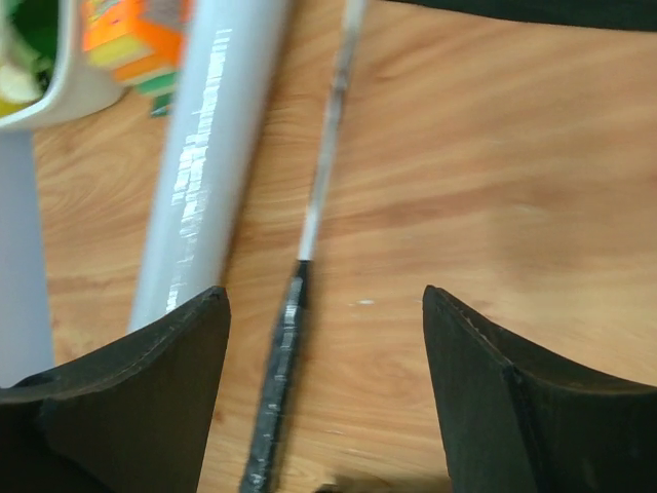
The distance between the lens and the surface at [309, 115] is 32.1 cm.
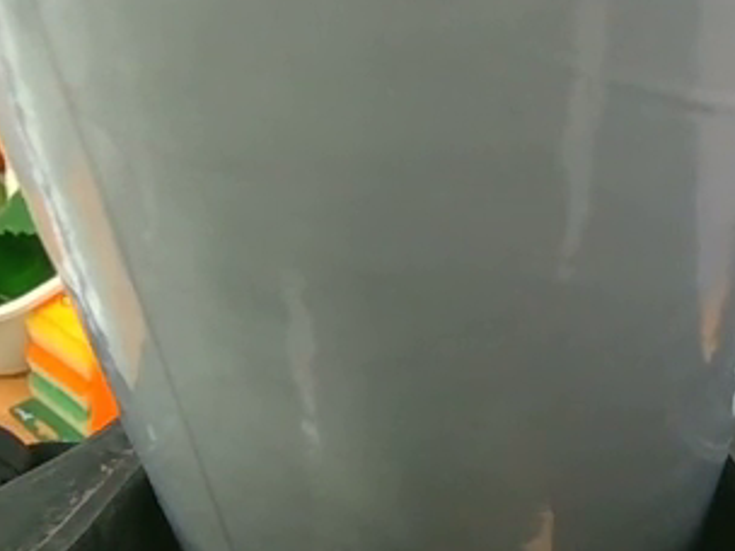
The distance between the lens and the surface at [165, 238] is 6.9 cm.
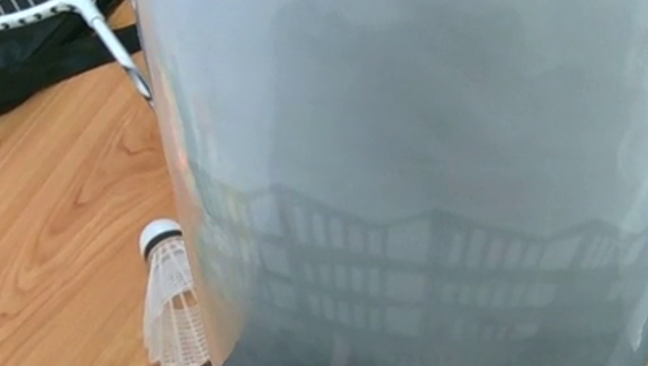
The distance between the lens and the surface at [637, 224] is 6.6 cm.
